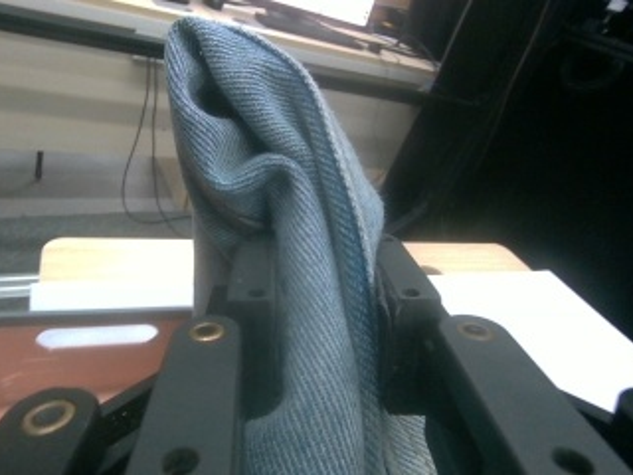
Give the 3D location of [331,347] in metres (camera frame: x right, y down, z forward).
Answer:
(0.003, 0.021, 0.082)

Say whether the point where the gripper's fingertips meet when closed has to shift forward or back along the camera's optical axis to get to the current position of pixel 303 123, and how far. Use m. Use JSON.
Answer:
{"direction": "back", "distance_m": 0.020}

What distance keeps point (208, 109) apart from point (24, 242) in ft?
4.822

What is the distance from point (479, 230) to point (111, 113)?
1.388m

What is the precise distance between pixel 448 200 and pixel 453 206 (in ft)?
0.147

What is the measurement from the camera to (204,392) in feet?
0.185

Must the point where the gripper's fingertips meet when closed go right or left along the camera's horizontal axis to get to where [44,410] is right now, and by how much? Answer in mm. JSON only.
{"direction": "left", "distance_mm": 36}

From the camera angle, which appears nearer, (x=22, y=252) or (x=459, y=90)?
(x=22, y=252)

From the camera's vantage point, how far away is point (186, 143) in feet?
0.302

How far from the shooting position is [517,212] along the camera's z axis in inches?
62.64

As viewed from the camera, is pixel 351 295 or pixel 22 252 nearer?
pixel 351 295

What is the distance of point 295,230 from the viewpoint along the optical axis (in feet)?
0.296

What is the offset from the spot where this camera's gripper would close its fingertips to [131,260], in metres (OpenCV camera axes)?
(-0.221, 0.020, 0.383)

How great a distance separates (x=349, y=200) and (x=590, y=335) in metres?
0.715

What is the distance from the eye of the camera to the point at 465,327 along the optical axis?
0.075 m

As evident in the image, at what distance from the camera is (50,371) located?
0.984ft

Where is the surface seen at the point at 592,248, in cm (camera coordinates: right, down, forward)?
(82.5, 3.3, 137.0)

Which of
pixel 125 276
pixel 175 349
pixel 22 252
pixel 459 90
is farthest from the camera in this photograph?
pixel 459 90

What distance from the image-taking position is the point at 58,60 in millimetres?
1159

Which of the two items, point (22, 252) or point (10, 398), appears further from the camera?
point (22, 252)

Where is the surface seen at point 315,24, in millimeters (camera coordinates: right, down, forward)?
(-8, -837, 1691)

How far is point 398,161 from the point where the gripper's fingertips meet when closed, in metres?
1.639

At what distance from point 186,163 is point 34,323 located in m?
0.256

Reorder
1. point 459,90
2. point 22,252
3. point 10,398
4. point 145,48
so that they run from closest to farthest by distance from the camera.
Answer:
point 10,398 → point 145,48 → point 22,252 → point 459,90

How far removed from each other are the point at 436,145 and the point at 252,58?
1635 millimetres

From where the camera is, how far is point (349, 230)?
0.295ft

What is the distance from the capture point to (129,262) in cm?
49.1
